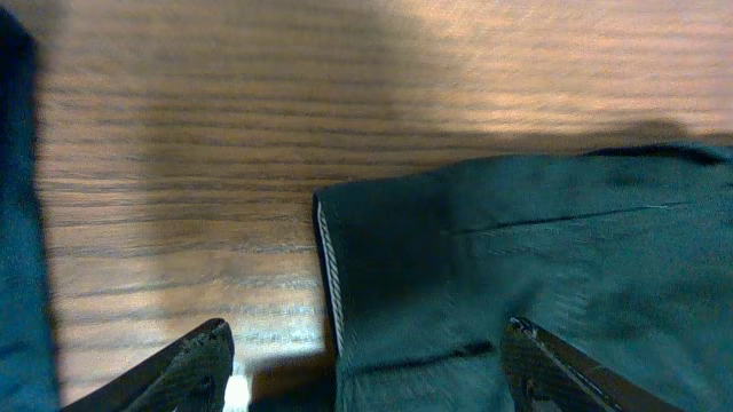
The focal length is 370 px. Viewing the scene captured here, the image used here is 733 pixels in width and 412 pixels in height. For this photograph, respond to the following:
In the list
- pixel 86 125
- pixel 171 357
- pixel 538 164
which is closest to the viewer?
pixel 171 357

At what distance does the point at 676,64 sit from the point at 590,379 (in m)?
0.18

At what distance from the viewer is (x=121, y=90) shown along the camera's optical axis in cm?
12.0

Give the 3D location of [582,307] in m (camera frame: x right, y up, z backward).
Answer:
(0.083, -0.039, -0.143)

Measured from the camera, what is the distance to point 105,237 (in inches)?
4.74

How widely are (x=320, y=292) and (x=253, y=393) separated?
4.3cm

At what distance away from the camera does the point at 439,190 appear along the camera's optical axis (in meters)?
0.13

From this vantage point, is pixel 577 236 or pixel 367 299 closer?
pixel 367 299

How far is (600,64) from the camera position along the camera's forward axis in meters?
0.16

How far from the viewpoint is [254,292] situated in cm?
13.2

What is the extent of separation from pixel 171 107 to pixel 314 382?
0.362ft

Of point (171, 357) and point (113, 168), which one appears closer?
point (171, 357)

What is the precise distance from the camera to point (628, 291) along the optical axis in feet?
0.48

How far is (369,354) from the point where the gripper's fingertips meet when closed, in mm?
29

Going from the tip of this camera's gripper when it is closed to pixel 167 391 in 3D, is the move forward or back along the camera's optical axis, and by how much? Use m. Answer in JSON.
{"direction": "back", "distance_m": 0.028}

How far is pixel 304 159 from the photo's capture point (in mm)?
135

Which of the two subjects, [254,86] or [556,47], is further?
[556,47]

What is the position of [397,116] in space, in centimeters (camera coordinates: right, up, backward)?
(1.1, 3.5, -14.3)

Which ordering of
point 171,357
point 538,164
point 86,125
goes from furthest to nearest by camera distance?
point 538,164 > point 86,125 > point 171,357

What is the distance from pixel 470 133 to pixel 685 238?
0.10 meters

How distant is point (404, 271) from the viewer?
0.12 metres

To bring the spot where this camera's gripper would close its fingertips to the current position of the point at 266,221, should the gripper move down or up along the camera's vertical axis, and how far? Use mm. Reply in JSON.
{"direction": "up", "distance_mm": 28}

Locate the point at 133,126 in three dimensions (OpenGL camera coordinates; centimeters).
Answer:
(-7.8, 2.6, -12.1)

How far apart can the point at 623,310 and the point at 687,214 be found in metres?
0.05

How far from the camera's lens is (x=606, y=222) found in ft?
0.47

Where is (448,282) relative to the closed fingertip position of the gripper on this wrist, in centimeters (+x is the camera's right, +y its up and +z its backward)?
(2.8, 0.8, -3.3)

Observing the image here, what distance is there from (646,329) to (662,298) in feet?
0.05
